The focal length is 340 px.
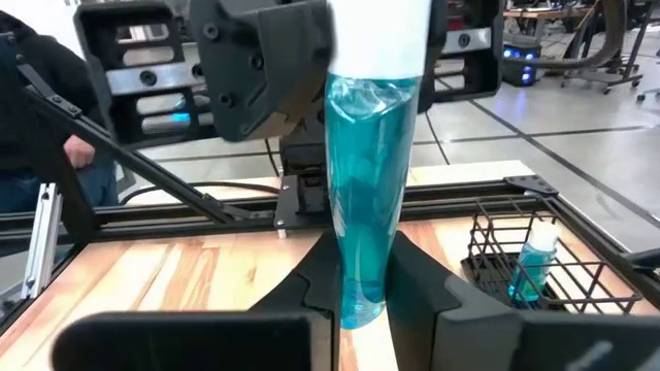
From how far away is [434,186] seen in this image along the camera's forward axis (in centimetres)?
56.5

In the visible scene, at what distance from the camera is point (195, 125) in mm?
150

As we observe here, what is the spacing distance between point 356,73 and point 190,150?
10.248ft

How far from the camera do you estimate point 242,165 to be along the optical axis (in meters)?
2.593

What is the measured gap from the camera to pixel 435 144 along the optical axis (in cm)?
293.6

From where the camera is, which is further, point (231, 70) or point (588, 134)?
point (588, 134)

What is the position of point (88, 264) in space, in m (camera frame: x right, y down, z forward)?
(-0.349, 0.113, 0.474)

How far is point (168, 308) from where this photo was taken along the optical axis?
1.297 ft

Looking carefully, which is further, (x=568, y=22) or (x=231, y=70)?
(x=568, y=22)

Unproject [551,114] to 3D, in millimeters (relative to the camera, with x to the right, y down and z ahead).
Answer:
(2352, -758, 3519)

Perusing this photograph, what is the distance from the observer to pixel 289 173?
489mm

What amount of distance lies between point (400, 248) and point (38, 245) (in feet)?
1.784

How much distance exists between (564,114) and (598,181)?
1.553 m

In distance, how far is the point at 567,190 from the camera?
2206 mm

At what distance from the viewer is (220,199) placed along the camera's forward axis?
0.568m

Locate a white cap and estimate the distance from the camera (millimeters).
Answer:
(378, 39), 66 millimeters

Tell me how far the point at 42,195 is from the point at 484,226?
63.2cm

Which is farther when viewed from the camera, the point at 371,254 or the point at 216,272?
the point at 216,272
